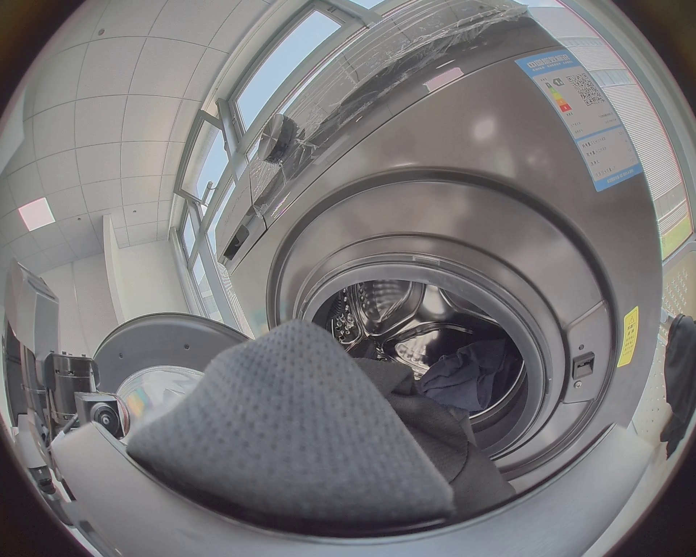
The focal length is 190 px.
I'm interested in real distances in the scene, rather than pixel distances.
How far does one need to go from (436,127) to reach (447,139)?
12 millimetres

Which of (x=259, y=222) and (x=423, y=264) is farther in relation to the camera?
(x=259, y=222)

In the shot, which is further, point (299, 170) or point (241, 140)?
point (241, 140)

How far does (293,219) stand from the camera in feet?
0.676

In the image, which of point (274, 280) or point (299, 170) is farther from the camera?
point (274, 280)

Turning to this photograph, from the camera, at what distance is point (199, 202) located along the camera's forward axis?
7.290ft

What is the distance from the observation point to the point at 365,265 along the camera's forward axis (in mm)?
176

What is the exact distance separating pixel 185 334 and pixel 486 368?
512mm

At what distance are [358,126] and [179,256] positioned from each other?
430.4cm

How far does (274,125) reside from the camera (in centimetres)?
16.8

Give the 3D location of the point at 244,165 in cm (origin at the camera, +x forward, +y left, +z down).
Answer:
(138.9, 92.7, -99.5)

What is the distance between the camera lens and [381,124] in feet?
0.405

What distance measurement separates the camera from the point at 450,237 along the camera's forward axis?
0.133 m

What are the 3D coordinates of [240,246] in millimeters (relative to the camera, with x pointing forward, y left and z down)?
(295, 186, -54)

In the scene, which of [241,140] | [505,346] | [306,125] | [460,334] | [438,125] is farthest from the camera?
[241,140]

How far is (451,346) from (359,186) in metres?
0.442

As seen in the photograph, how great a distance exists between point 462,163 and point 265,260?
0.258m

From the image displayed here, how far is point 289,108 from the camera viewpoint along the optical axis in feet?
0.560

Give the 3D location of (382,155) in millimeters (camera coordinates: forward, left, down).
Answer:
(133, -27, -98)

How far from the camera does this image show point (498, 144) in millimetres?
87

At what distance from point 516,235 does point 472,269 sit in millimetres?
41

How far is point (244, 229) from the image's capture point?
0.264 metres

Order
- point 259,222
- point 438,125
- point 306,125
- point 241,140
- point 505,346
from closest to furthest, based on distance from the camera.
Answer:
point 438,125 → point 306,125 → point 259,222 → point 505,346 → point 241,140
